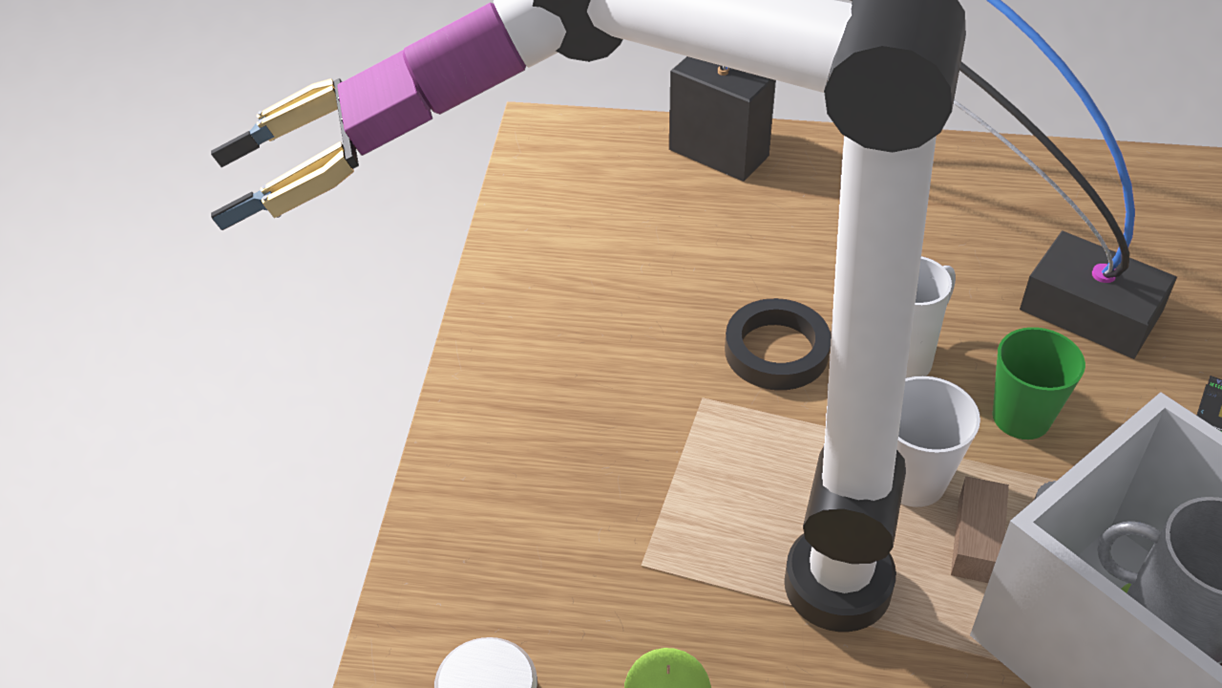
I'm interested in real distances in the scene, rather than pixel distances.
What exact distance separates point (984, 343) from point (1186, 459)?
0.307 meters

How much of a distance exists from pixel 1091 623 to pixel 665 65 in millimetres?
2416

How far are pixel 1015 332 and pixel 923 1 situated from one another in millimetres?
584

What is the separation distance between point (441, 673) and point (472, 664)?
0.026 metres

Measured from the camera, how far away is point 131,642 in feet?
7.046

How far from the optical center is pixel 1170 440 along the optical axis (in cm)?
109.9

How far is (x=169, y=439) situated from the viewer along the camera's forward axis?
2440 mm

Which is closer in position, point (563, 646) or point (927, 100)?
point (927, 100)

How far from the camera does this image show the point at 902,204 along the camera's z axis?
815 mm

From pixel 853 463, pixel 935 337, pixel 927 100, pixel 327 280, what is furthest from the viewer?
pixel 327 280

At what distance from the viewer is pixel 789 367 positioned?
132.2 centimetres

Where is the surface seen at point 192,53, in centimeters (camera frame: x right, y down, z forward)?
(-105.4, -73.2, 329.5)

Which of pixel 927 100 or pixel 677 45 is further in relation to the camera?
pixel 677 45

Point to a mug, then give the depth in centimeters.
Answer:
(1170, 578), 97.2 centimeters

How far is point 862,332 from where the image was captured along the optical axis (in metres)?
0.898

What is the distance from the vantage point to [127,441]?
95.95 inches

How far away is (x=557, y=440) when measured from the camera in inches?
50.90

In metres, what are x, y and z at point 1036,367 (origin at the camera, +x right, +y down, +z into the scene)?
(0.420, 0.023, 1.292)
